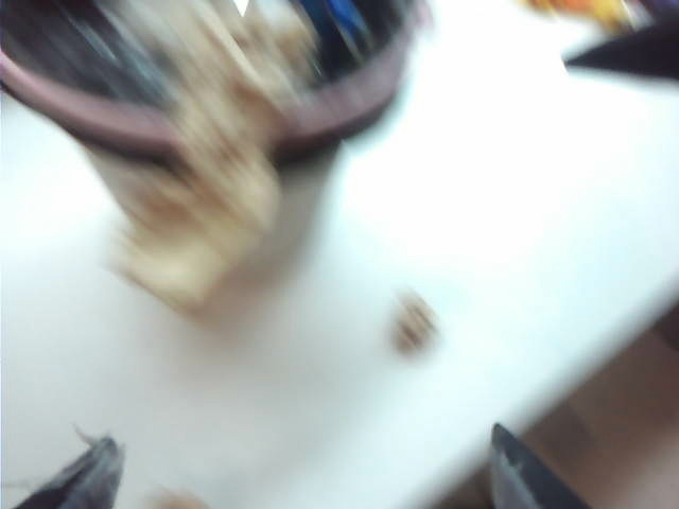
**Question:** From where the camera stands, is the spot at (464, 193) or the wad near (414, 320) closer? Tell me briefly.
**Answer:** The wad near (414, 320).

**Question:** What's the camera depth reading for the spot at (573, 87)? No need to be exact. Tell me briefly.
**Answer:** The camera is 66 centimeters from the spot at (573, 87).

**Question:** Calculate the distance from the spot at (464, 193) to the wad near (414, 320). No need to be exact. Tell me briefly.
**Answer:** 17 centimeters

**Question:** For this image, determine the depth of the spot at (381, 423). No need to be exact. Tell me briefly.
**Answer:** It's 42 centimeters away.

